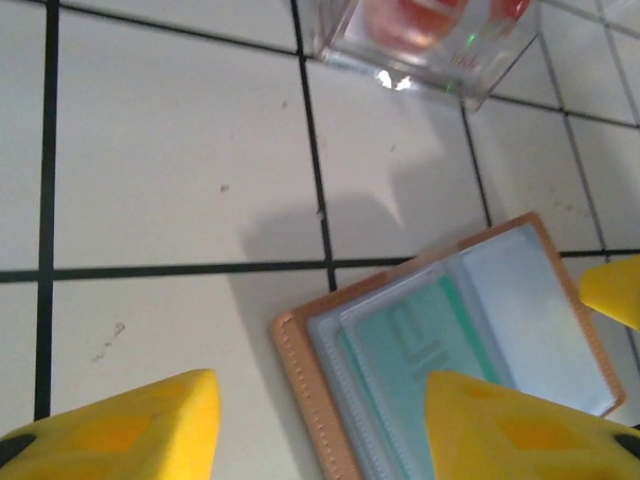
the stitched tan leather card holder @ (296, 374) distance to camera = 14.9 centimetres
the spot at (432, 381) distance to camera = 8.8 centimetres
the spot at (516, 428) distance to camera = 7.0 centimetres
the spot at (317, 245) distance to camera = 17.3 centimetres
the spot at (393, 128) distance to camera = 21.0 centimetres
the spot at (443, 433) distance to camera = 8.2 centimetres
